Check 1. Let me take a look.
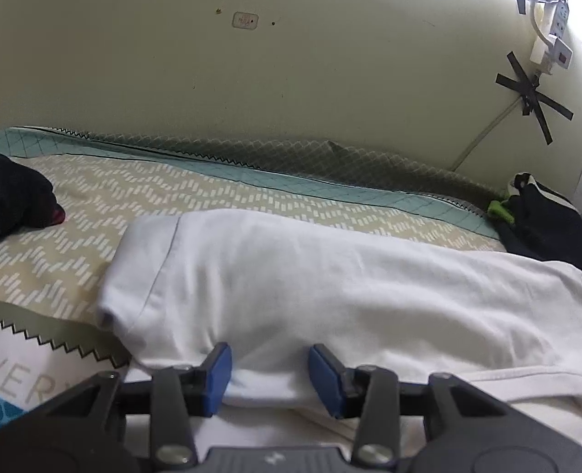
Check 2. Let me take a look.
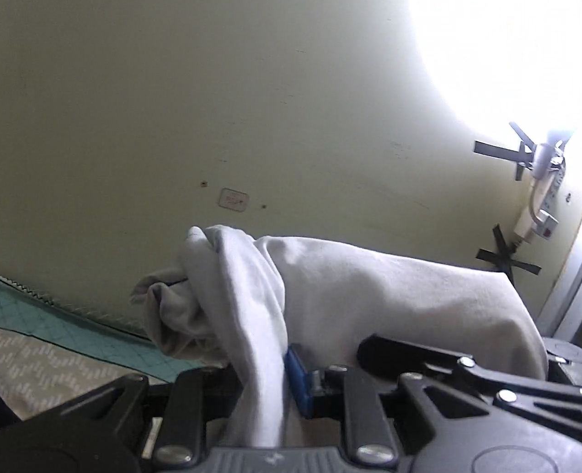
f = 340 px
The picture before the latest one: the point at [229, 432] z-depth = 11 centimetres.
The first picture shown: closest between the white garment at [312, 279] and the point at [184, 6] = The white garment at [312, 279].
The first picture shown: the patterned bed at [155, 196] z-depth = 32 centimetres.
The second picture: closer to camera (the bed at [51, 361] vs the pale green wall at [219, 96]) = The bed.
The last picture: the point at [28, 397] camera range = 21 centimetres.
